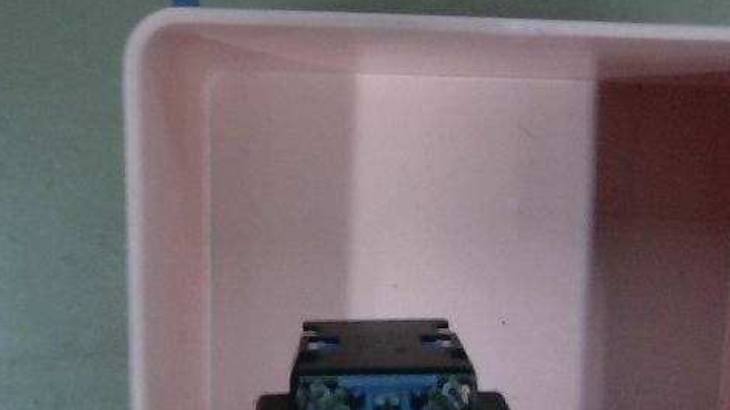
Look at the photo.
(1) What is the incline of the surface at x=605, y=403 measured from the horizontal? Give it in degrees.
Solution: 0
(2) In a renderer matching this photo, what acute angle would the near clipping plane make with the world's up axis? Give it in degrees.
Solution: 79
